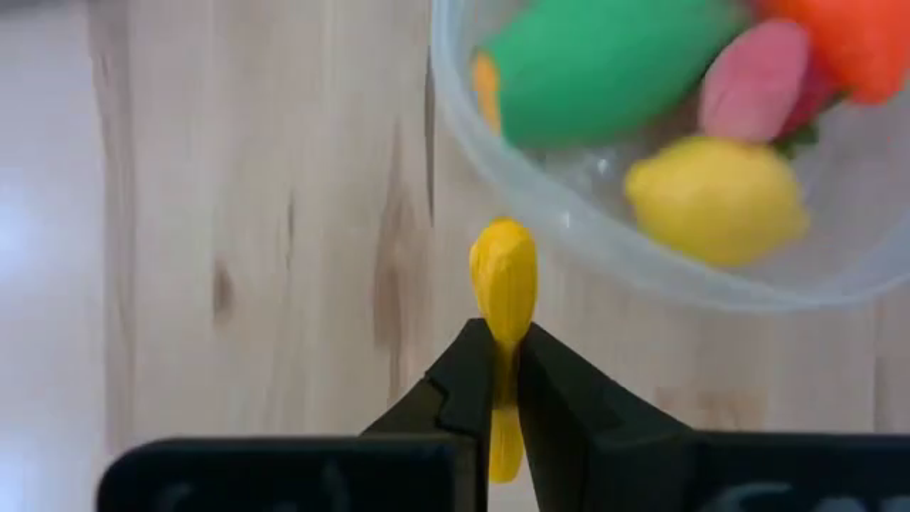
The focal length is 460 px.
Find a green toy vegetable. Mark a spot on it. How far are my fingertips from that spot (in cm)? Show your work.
Where the fingertips would meet: pixel (501, 341), depth ≈ 11.0 cm
Green toy vegetable: pixel (595, 63), depth ≈ 15.2 cm
Forward = object depth − fingertip depth = 15.2 − 11.0 = 4.2 cm
Right of the fingertips ≈ 3.5 cm
Down from the fingertips ≈ -8.4 cm
Distance = √(forward² + right² + down²) = √(4.2² + 3.5² + (-8.4)²) = 10.0 cm
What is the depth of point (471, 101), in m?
0.16
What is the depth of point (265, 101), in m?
0.20
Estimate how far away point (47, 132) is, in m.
0.20
